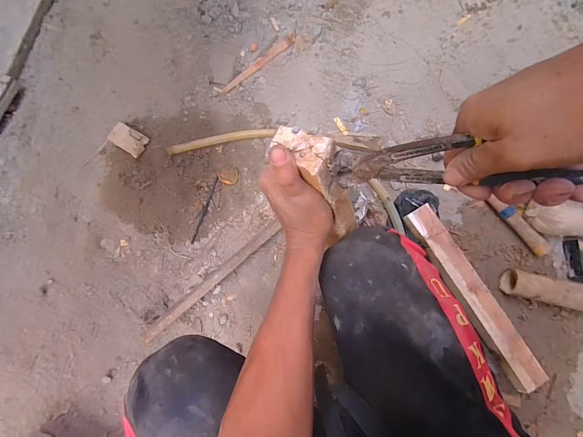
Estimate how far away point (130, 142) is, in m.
0.750
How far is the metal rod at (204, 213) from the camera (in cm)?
72.0
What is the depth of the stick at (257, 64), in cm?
84.6
